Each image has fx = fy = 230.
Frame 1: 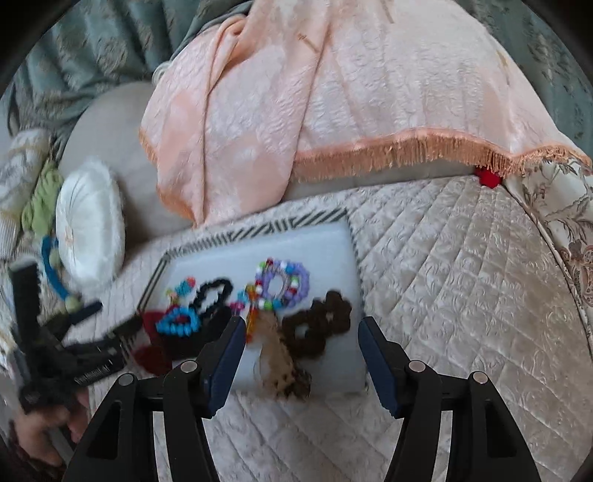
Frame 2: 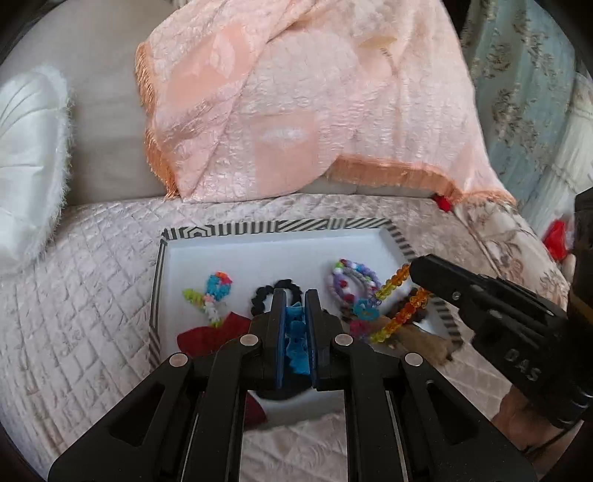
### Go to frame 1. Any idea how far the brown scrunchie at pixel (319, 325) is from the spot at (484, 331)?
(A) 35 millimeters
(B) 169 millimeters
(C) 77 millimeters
(B)

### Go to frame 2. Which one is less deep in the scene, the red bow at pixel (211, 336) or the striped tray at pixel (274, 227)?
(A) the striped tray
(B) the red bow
(B)

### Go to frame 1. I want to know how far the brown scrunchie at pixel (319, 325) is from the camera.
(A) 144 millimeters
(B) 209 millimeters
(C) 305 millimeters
(B)

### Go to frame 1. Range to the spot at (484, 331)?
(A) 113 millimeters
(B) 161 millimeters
(B)

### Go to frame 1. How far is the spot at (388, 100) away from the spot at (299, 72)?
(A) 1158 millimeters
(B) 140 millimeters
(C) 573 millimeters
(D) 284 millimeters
(B)

